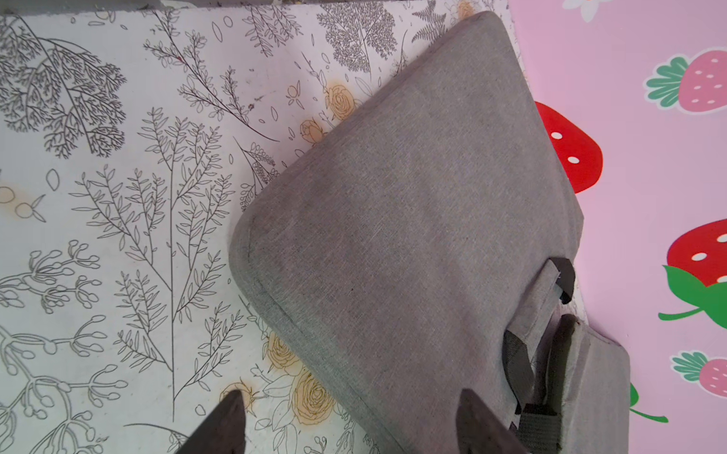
estimated depth of the point at x=642, y=212 = 480 millimeters
farthest of the point at x=717, y=392 and the point at x=27, y=399 = the point at x=717, y=392
estimated depth of the point at x=368, y=303 = 206 millimeters
depth reading for the point at x=45, y=84 = 148 millimeters
nearer the camera, the point at x=83, y=141 or the point at x=413, y=116 = the point at x=83, y=141
the point at x=27, y=399 distance from the point at x=642, y=212 = 659 millimeters
the point at x=368, y=303 / the point at x=413, y=116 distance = 143 millimeters
the point at x=717, y=392 ↔ the point at x=83, y=141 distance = 815 millimeters
